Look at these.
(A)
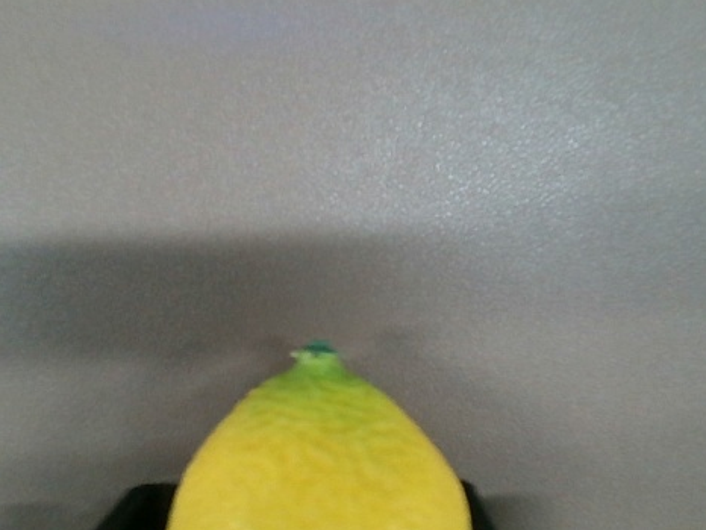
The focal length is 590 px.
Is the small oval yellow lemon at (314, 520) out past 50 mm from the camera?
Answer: Yep.
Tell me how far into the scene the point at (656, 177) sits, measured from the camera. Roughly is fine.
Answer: 142 mm.
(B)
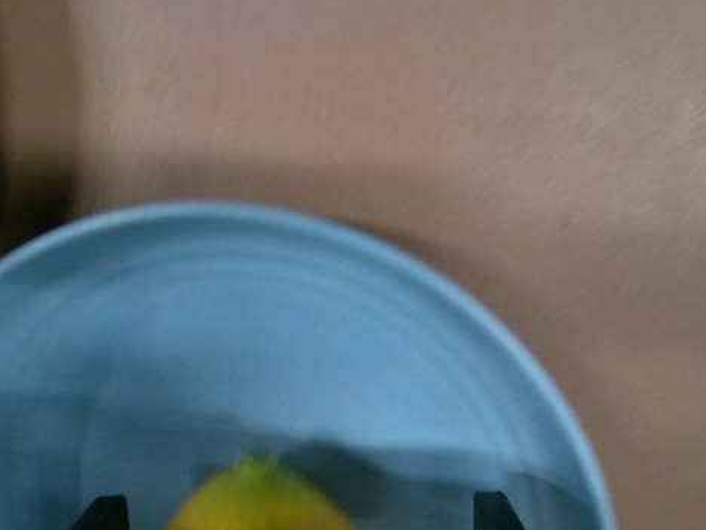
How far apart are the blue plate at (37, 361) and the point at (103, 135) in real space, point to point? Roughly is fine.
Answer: 66 mm.
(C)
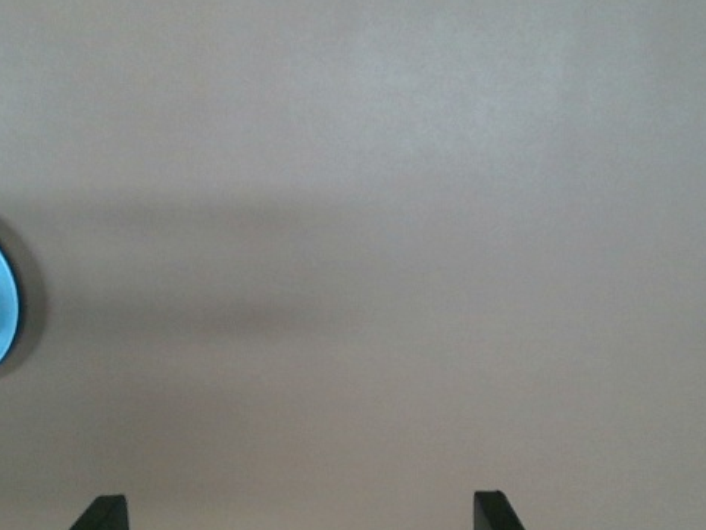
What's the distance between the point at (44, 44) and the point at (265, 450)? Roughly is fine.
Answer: 462 mm.
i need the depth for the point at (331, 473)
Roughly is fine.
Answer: 644 mm.
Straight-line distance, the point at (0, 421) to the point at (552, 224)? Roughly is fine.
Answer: 623 mm.
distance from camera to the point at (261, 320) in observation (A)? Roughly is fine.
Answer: 142 mm.
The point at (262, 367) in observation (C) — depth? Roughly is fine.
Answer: 616 mm.
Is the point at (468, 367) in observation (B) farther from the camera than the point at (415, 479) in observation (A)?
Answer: Yep.
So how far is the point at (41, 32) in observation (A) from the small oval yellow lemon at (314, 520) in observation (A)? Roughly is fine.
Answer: 124 mm.
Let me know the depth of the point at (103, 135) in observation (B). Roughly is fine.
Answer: 160 mm.
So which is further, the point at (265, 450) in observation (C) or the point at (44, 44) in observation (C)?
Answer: The point at (265, 450) in observation (C).
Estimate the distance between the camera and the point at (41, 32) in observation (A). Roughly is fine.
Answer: 136 mm.
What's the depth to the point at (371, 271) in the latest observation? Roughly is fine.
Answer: 596 mm.
